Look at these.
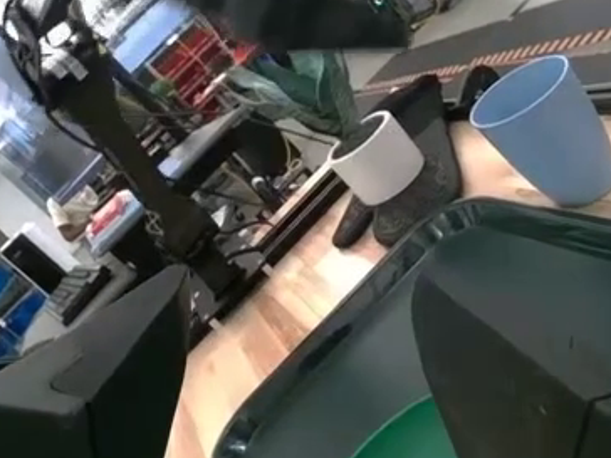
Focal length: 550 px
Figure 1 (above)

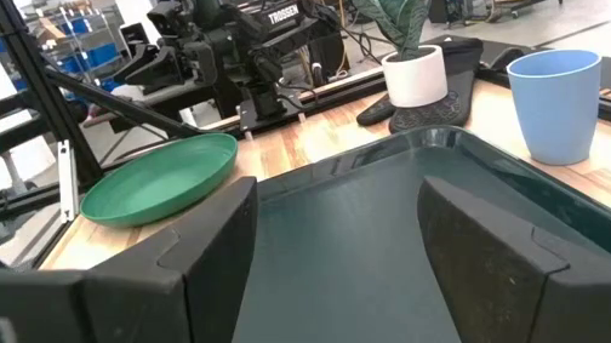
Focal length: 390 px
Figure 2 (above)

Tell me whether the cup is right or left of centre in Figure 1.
right
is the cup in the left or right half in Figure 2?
right
